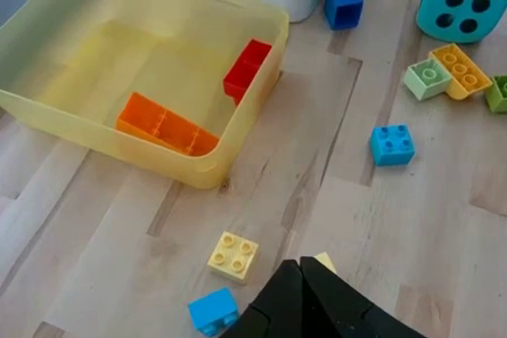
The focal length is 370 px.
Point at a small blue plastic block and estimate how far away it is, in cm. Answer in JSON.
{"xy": [212, 311], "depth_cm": 26.4}
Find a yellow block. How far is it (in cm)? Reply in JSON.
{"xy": [232, 255], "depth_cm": 29.5}
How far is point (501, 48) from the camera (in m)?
0.415
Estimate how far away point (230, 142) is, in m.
0.317
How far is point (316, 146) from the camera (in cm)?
36.2
